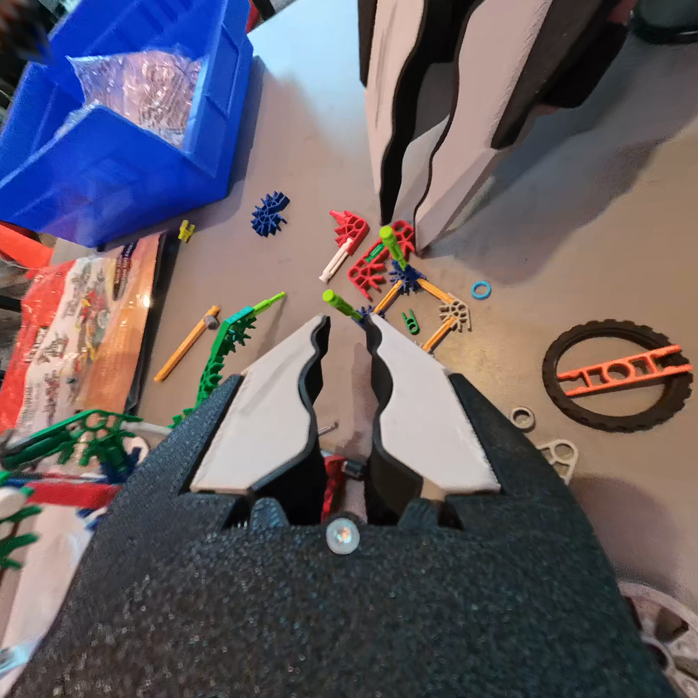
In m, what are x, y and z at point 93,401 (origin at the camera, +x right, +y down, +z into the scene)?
(-0.236, 0.048, 0.270)

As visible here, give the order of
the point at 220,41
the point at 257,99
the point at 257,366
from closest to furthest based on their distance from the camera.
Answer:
1. the point at 257,366
2. the point at 220,41
3. the point at 257,99

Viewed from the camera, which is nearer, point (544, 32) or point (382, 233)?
point (544, 32)

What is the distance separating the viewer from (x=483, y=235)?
15.9 centimetres

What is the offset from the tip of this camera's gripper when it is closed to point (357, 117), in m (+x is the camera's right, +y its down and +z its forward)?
(0.006, -0.162, 0.073)

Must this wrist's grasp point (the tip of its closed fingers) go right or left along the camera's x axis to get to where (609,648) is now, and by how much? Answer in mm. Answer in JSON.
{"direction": "right", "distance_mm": 38}

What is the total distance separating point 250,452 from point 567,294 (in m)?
0.149

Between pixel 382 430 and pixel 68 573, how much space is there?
326 millimetres

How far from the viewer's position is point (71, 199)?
0.940 ft

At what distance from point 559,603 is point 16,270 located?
466.8 centimetres

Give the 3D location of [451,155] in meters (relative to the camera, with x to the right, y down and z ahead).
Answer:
(0.043, -0.080, 0.122)

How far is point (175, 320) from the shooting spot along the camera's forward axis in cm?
27.1

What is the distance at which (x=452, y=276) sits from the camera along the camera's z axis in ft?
0.532

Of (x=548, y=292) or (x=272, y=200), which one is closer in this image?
(x=548, y=292)

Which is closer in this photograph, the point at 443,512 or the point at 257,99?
the point at 443,512

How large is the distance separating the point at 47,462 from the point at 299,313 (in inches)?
11.69

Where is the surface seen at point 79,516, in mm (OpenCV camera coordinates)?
(-229, 142, 249)

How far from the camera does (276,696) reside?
0.119 ft

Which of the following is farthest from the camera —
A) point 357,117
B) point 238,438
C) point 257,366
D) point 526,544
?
point 357,117

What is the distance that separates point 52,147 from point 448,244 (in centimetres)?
30.1

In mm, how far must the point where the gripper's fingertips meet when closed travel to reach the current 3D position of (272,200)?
150

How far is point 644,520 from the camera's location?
108 mm

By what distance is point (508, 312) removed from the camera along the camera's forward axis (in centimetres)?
14.5

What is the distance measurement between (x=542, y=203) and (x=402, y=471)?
0.157m

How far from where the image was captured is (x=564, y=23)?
0.082 meters

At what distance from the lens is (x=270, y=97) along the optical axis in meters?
0.285

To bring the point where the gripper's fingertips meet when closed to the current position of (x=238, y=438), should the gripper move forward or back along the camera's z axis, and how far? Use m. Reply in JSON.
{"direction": "back", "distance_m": 0.078}
